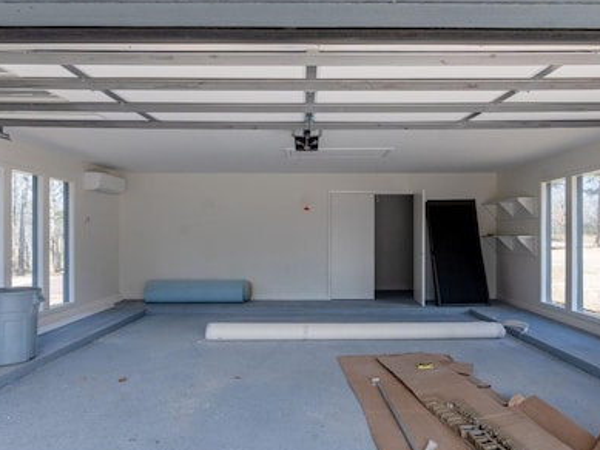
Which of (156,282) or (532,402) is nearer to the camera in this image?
(532,402)

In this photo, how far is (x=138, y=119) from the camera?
167 inches

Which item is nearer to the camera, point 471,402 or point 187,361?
point 471,402

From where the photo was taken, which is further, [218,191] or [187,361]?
[218,191]

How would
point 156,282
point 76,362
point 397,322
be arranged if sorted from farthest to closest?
point 156,282, point 397,322, point 76,362

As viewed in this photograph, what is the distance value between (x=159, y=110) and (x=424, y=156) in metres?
3.61

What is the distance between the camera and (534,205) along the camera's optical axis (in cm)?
622

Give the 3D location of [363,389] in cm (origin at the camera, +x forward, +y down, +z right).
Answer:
(362, 135, 52)

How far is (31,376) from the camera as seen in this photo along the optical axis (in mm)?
4046

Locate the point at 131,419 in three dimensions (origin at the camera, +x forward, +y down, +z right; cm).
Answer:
(311, 136, -116)

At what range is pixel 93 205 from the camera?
22.6 ft

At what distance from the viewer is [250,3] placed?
1.07m

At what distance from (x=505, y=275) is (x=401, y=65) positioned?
5792mm

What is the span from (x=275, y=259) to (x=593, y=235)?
4.74 m

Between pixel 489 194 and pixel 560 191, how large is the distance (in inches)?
74.2

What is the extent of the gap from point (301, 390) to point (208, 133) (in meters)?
2.67

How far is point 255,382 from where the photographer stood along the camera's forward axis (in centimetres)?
383

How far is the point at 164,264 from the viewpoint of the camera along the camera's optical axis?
308 inches

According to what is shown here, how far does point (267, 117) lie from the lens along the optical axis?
407cm

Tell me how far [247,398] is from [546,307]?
4536mm

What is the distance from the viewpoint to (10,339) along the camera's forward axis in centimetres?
405

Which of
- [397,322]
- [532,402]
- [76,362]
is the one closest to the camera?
[532,402]

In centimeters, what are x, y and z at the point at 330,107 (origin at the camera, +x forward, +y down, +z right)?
(361, -95, 25)
